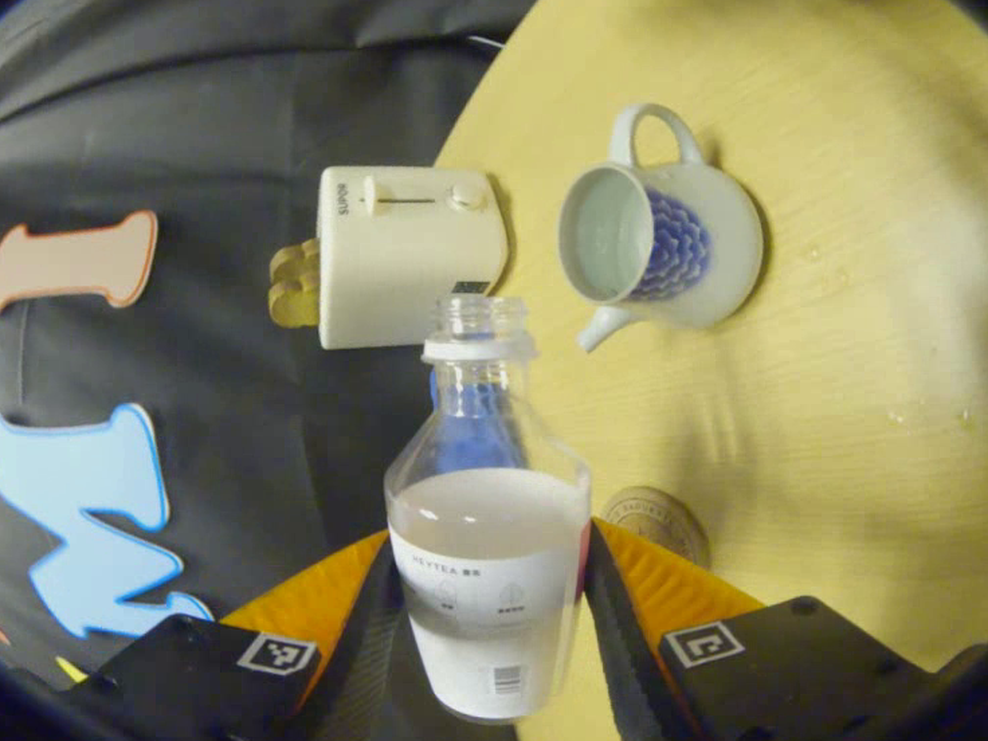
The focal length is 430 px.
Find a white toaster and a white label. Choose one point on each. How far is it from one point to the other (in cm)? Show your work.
White toaster: at (411, 253), depth ≈ 34.8 cm
White label: at (490, 556), depth ≈ 9.4 cm
Gap in the image plane ≈ 16.1 cm
Depth gap = 34.8 - 9.4 = 25.4 cm
Distance = √(gap in the image plane² + depth gap²) = √(16.1² + 25.4²) = 30.1 cm
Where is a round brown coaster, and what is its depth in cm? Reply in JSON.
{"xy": [654, 524], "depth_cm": 20.9}
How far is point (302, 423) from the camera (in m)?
0.449
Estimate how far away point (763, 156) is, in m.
0.146
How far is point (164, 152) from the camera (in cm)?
42.6
